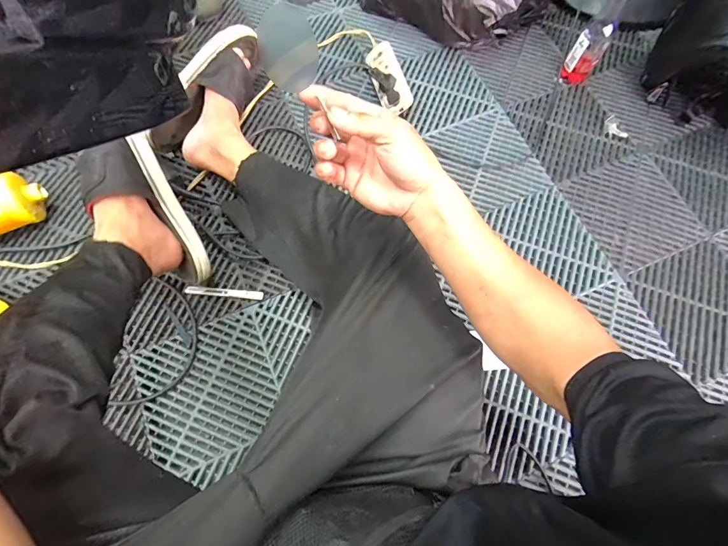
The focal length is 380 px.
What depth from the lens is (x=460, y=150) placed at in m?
0.740

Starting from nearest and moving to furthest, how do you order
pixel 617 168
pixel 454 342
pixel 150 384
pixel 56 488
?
pixel 56 488 < pixel 454 342 < pixel 150 384 < pixel 617 168

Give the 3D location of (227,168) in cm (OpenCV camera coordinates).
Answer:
(-23.2, -17.8, 65.1)

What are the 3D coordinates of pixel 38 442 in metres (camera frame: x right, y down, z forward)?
(-0.255, 0.133, 0.300)

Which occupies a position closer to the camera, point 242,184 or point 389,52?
point 242,184

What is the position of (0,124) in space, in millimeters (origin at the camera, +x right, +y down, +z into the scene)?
(-481, -197, 507)

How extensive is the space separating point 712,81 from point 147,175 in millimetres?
983

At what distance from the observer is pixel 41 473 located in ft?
0.964

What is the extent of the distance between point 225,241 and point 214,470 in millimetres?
360

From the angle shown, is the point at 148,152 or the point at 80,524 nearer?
the point at 80,524

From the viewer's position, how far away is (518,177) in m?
0.718

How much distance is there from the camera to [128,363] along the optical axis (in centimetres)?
59.7

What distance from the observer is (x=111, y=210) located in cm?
48.2

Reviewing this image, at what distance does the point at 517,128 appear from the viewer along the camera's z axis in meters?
0.749

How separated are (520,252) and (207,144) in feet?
1.899

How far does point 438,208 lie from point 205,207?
494mm

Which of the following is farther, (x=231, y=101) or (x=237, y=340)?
(x=231, y=101)

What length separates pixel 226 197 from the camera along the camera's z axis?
705 millimetres

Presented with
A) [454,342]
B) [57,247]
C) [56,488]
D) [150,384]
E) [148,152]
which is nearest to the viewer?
[56,488]

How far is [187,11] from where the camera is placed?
44.0cm

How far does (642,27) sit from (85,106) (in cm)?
112.1

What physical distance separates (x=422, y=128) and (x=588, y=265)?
0.395 m

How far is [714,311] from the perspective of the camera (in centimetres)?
62.5
